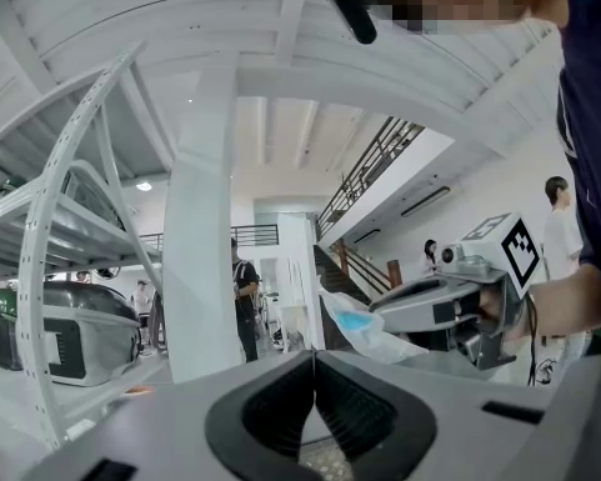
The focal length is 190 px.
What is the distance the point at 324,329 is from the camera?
2.503 meters

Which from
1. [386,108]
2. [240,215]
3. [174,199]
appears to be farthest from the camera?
[240,215]

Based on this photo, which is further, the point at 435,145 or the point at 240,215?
the point at 240,215

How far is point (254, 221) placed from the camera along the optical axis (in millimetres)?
6384

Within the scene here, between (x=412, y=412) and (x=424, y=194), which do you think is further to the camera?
(x=424, y=194)

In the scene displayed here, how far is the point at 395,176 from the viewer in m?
2.882

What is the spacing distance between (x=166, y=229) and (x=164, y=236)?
0.029 metres

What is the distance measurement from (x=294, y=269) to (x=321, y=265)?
2.682ft

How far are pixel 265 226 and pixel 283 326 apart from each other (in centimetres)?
414.8

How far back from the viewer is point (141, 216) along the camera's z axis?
14.710 ft

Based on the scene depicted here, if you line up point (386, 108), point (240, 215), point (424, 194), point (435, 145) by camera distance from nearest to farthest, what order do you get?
1. point (386, 108)
2. point (435, 145)
3. point (424, 194)
4. point (240, 215)

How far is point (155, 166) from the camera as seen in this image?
77.7cm

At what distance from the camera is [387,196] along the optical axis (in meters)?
3.116

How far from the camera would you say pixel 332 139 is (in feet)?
15.953

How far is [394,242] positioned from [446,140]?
280.6cm

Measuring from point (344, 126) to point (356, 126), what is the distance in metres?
0.378

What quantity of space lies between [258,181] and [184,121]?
5613 mm

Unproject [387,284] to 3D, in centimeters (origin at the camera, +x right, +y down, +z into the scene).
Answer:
(168.6, 82.4, 332.1)

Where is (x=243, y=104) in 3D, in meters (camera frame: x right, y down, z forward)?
(-1.256, -2.950, 3.614)

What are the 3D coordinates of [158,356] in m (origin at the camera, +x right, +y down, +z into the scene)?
(-0.552, 0.421, 0.543)

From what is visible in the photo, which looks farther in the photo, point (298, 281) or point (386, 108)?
point (298, 281)

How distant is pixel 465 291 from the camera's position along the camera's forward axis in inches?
4.87

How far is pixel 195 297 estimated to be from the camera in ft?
1.915
